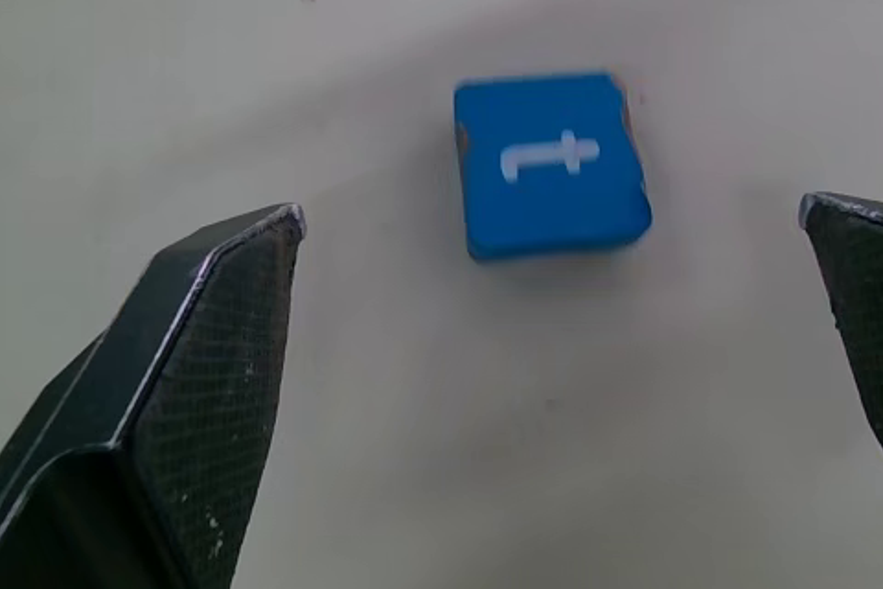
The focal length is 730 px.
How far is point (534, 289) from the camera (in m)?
0.123
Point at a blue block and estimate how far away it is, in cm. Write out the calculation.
Position in the image: (552, 175)
Edge pixels: (462, 172), (637, 155)
Size in pixels = sqrt((637 - 462)**2 + (172 - 155)**2) = 176 px
True size ~ 3.0 cm
Depth = focal length * true size / size in pixels = 730 * 3.0 / 176 = 12.4 cm
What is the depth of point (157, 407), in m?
0.060
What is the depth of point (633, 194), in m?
0.120
